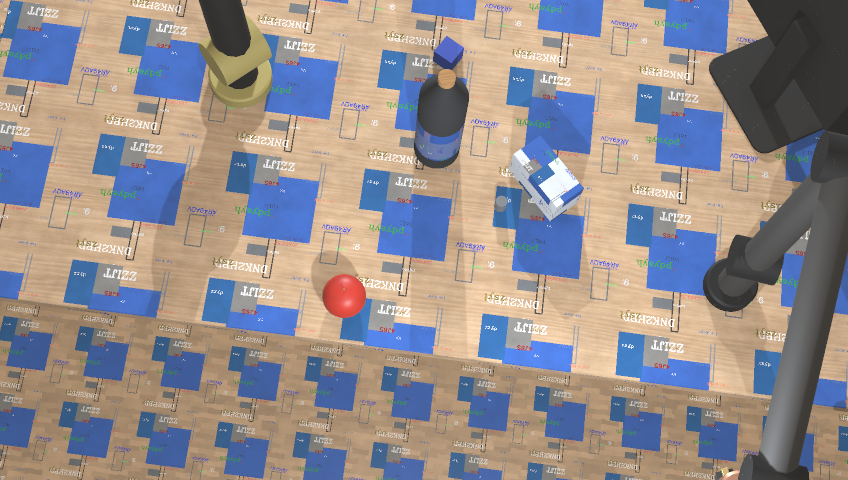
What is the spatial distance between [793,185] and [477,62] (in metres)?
0.657

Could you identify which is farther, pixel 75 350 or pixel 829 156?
pixel 75 350

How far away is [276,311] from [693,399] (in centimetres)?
126.8

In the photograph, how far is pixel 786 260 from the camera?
240.0 centimetres

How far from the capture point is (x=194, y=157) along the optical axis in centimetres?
241.0

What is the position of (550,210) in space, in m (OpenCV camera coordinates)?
(0.236, -0.055, 2.364)

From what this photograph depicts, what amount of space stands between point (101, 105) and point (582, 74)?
3.071ft

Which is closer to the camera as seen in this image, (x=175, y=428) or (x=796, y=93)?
(x=796, y=93)

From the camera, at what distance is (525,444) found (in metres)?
3.083

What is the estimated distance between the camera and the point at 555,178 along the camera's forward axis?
2344mm

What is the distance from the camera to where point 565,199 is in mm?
2332

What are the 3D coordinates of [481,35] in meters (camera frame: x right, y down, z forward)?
(0.114, -0.406, 2.520)

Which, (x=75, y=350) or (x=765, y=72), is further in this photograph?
(x=75, y=350)

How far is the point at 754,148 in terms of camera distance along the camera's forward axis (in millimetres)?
2465

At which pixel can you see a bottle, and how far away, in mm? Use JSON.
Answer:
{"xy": [440, 119], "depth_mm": 2206}

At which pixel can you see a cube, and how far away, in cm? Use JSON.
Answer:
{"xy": [448, 53], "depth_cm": 245.7}

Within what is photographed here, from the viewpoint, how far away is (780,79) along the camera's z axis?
237.3 cm

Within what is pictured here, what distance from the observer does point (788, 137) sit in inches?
97.24

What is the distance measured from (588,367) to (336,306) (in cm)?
47.3
